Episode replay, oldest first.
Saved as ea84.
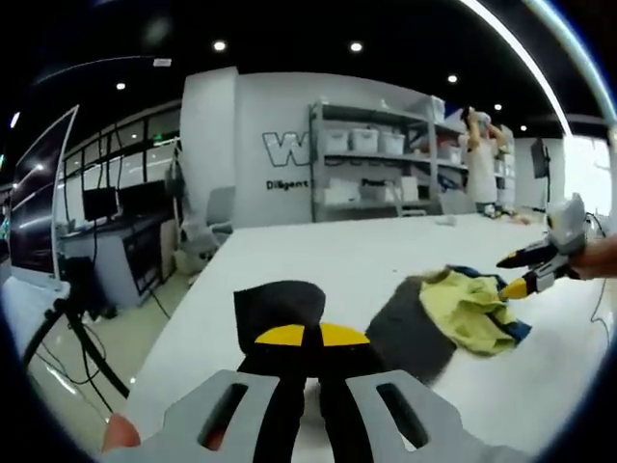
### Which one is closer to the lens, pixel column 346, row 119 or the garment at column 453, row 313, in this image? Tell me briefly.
It's the garment at column 453, row 313.

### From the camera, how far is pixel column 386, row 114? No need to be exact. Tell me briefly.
That's 2.1 m.

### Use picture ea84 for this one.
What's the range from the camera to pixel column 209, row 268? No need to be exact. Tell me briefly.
Somewhere near 0.5 m.

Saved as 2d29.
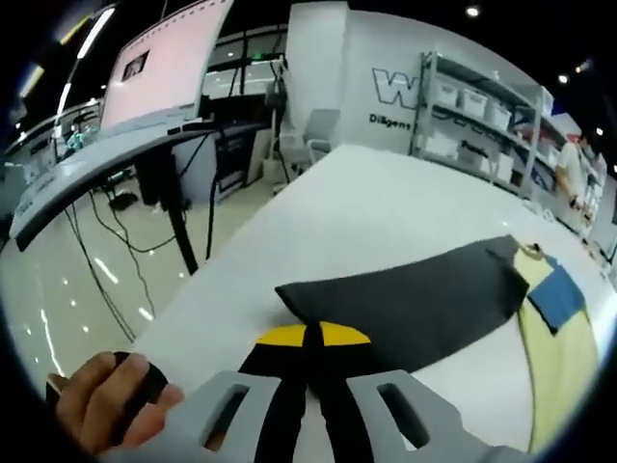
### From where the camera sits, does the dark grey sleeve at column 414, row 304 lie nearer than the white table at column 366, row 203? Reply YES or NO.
YES.

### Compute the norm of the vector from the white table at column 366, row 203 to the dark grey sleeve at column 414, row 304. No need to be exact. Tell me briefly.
Best guess: 0.2 m.

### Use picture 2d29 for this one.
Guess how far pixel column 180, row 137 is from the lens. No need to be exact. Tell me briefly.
Close to 0.2 m.

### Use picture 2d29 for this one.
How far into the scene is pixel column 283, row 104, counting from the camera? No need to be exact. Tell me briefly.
Estimated at 2.0 m.

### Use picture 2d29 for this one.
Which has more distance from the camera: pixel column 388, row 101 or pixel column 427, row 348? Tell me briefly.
Pixel column 388, row 101 is further.

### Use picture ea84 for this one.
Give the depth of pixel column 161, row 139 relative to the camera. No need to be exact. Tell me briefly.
That's 2.4 m.

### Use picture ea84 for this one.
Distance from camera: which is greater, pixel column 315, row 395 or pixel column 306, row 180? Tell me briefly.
Pixel column 306, row 180 sits farther back.

